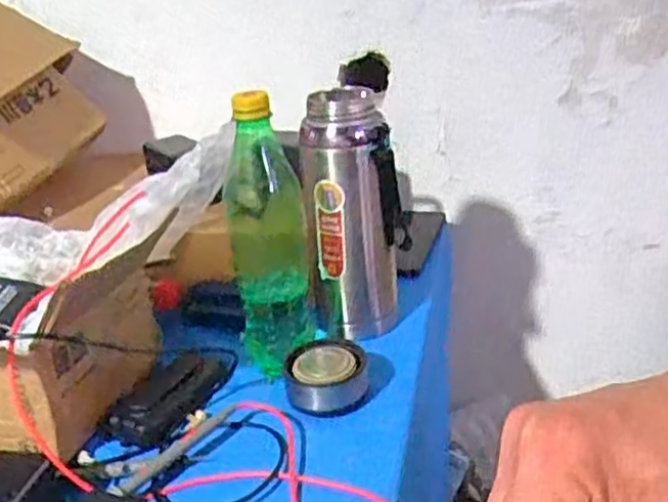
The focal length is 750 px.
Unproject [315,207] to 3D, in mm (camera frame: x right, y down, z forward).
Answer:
(-16, -38, 652)

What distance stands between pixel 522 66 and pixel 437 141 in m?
0.13

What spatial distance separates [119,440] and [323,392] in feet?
0.53

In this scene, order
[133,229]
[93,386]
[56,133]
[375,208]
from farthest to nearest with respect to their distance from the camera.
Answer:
[56,133], [375,208], [93,386], [133,229]

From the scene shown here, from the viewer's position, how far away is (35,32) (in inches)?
34.36

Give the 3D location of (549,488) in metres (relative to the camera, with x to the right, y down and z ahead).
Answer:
(0.068, 0.075, 0.236)

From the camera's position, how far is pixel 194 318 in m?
0.72

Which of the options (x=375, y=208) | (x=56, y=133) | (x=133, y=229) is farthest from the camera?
(x=56, y=133)

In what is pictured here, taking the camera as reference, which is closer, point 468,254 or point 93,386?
point 93,386

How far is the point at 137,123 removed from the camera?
1029mm

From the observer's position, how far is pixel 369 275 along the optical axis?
67.9 centimetres

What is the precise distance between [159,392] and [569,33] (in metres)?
0.58

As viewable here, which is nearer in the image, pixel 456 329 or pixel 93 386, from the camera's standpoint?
pixel 93 386

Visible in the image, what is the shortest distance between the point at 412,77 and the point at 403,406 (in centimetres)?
45.4

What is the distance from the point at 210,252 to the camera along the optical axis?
2.408ft

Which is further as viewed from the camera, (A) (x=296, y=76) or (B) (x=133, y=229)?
(A) (x=296, y=76)

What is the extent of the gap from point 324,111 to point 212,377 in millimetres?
239

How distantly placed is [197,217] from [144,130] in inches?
13.68

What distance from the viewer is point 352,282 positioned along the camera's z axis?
0.67 metres

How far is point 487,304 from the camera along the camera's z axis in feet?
3.35

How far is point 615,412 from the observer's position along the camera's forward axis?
24.9 centimetres

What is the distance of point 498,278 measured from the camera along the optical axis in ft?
3.27

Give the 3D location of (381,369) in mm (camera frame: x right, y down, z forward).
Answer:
(39, 98, 625)
